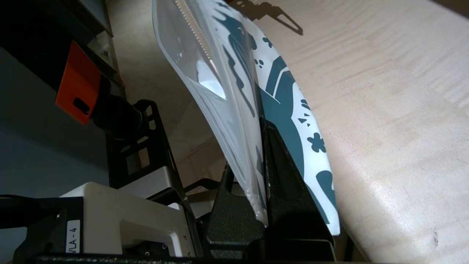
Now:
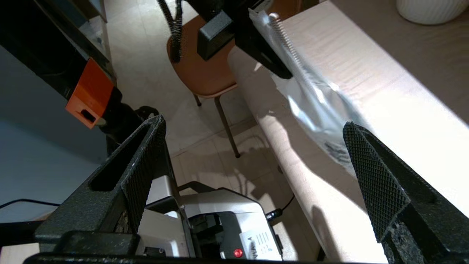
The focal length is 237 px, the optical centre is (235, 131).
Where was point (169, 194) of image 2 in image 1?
[169, 185]
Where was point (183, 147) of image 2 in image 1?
[193, 147]
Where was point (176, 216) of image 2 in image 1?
[178, 208]
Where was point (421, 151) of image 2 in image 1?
[454, 83]
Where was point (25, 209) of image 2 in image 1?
hidden
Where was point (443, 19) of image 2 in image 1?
out of view
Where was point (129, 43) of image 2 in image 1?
[135, 53]
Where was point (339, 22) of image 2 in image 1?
out of view
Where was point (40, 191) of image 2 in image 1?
hidden
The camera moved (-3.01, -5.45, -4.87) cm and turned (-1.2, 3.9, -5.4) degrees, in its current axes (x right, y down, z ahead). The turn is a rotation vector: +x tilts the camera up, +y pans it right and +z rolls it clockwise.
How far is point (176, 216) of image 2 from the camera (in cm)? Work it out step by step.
Match in image 1: (178, 208)
Lens distortion: small
Corrected for the turn = (178, 208) rotated by (1.2, -3.9, 5.4) degrees = (154, 197)
Parallax in x = 154 - 176 = -22 px
Pixels from centre = 154 - 235 = -81 px
Depth = (focal length * move right - pixels from centre * move ahead) / parallax = (237 * (-3.01) - (-81) * (-4.87)) / (-22) = (-713.37 - 394.47) / (-22) = -1107.84 / (-22) = 50.4 cm
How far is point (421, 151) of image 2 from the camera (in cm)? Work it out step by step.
Match in image 1: (454, 83)
Lens distortion: small
Corrected for the turn = (454, 83) rotated by (1.2, -3.9, 5.4) degrees = (430, 100)
Parallax in y = 100 - 151 = -51 px
Pixels from centre = 100 - 131 = -31 px
Depth = (focal length * move down - pixels from centre * move ahead) / parallax = (237 * (-5.45) - (-31) * (-4.87)) / (-51) = (-1291.65 - 150.97) / (-51) = -1442.62 / (-51) = 28.3 cm
